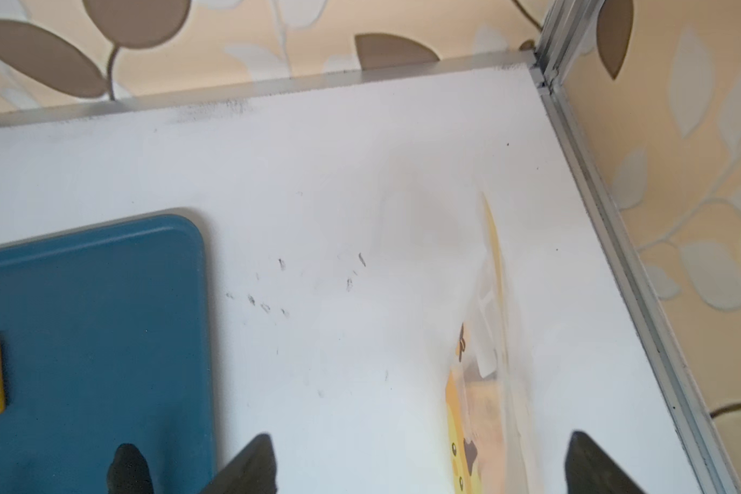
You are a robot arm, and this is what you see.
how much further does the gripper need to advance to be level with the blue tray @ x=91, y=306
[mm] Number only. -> 183
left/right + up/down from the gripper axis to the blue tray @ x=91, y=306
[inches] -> 10.6 to the left, 3.3 down
